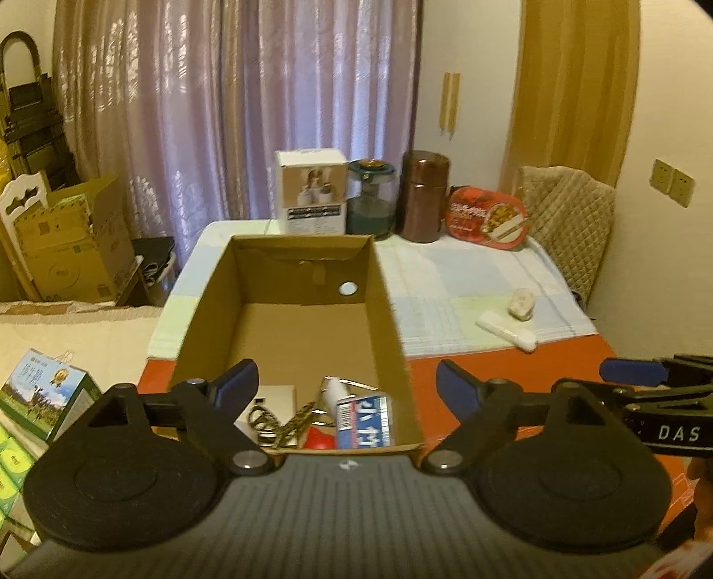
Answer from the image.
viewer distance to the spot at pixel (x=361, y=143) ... 1445 millimeters
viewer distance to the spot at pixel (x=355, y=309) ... 537 millimeters
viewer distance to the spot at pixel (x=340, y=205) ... 666 millimeters
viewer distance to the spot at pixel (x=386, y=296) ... 375 millimeters
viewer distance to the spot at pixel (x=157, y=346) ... 442 millimeters
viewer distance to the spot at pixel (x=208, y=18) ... 1006 millimeters
